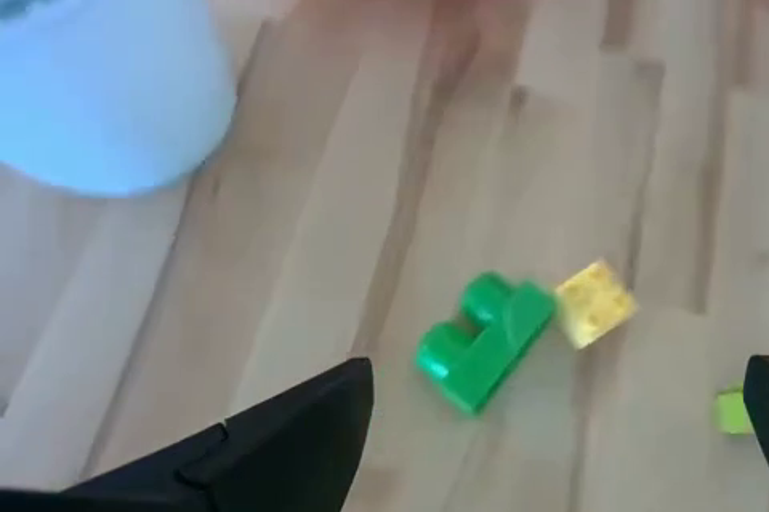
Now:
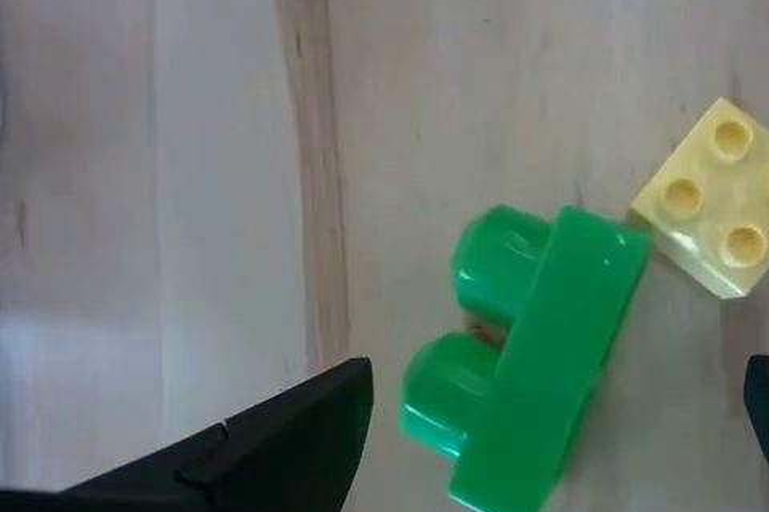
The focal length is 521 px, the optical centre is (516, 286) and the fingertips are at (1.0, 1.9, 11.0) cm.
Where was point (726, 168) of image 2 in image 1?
[593, 287]
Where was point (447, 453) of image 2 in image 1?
[440, 374]
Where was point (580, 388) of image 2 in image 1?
[503, 365]
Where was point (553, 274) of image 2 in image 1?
[510, 310]
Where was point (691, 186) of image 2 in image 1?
[577, 290]
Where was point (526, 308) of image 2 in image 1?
[493, 322]
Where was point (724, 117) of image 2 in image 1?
[599, 266]
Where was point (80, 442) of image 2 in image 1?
[197, 342]
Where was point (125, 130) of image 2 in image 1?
[301, 165]
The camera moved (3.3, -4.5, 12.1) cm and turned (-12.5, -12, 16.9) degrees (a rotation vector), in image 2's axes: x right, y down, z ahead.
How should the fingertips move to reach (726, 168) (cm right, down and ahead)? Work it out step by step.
Match in image 1: (593, 287)
Lens distortion: small
Without the rotation = (593, 287) rotated by (12.5, 12, -16.9) degrees = (692, 128)
Parallax in y = 128 - 168 = -40 px
Pixels from centre = 128 - 286 = -158 px
Depth = (focal length * move down - pixels from centre * move ahead) / parallax = (521 * (-4.5) - (-158) * 12.1) / (-40) = (-2344.5 - (-1911.8)) / (-40) = -432.7 / (-40) = 10.8 cm
Right of the camera = (x - centre x) * depth / focal length = (726 - 516) * 10.8 / 521 = 4.4 cm
Down from the camera = (y - centre y) * depth / focal length = (168 - 286) * 10.8 / 521 = -2.4 cm
Offset = (right, down, depth) - fingertips = (4.4, -2.4, 10.8) - (1.0, 1.9, 11.0) = (3.4, -4.3, -0.2) cm
Between the fingers? no
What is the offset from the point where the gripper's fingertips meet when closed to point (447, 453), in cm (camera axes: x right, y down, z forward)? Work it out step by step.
Match in image 1: (440, 374)
Lens distortion: small
Without the rotation = (440, 374) rotated by (12.5, 12, -16.9) degrees = (561, 263)
Parallax in y = 263 - 453 = -190 px
Pixels from centre = 263 - 286 = -23 px
Depth = (focal length * move down - pixels from centre * move ahead) / parallax = (521 * (-4.5) - (-23) * 12.1) / (-190) = (-2344.5 - (-278.3)) / (-190) = -2066.2 / (-190) = 10.9 cm
Right of the camera = (x - centre x) * depth / focal length = (447 - 516) * 10.9 / 521 = -1.4 cm
Down from the camera = (y - centre y) * depth / focal length = (453 - 286) * 10.9 / 521 = 3.5 cm
Offset = (right, down, depth) - fingertips = (-1.4, 3.5, 10.9) - (1.0, 1.9, 11.0) = (-2.4, 1.6, -0.1) cm
Between the fingers? maybe
